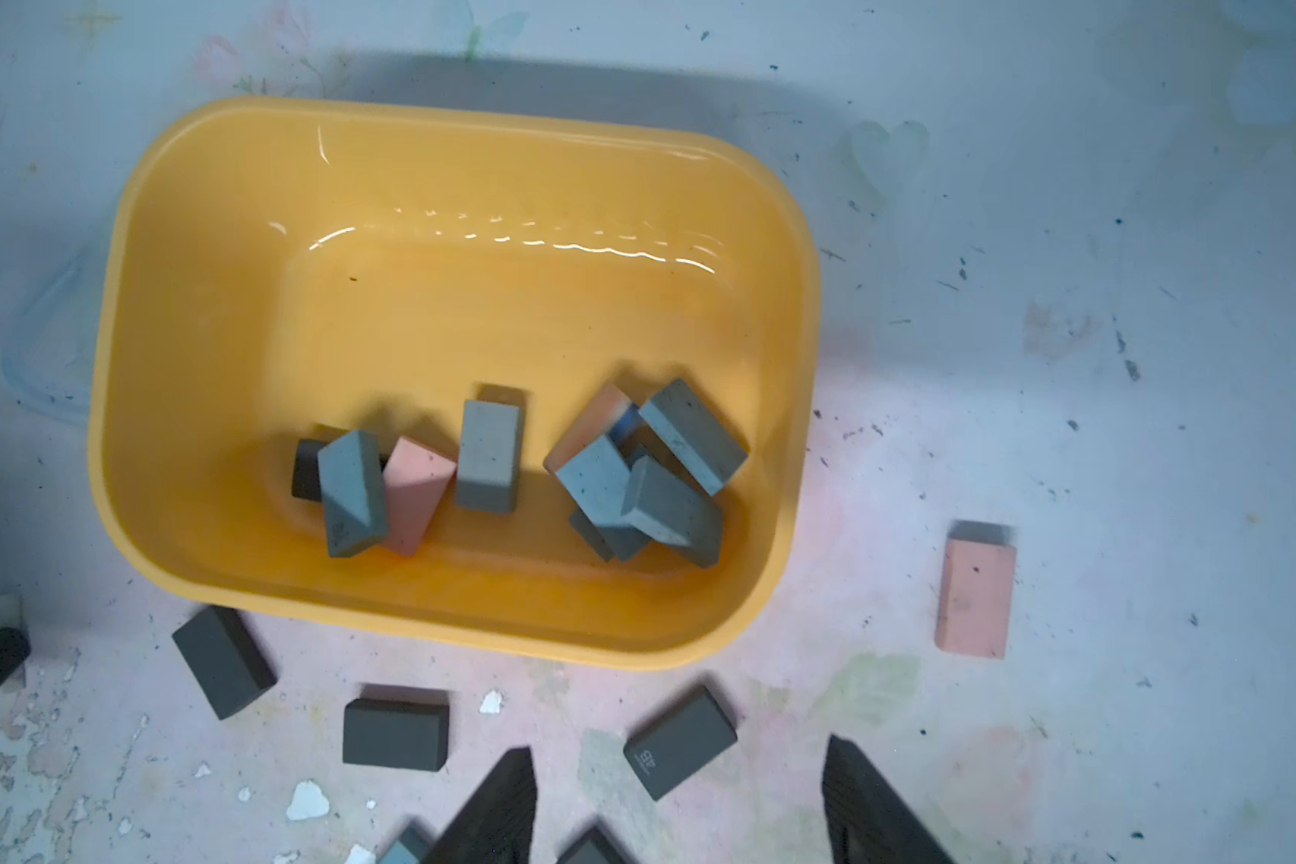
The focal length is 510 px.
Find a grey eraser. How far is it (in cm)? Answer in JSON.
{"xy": [489, 454], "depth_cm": 22.3}
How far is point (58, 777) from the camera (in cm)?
25.1
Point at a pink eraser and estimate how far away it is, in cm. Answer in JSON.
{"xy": [975, 593], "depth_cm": 21.4}
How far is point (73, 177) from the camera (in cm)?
25.8
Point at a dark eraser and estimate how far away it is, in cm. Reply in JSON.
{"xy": [216, 644], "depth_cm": 23.4}
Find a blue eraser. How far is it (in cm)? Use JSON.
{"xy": [352, 492], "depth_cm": 20.7}
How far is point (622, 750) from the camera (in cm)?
23.2
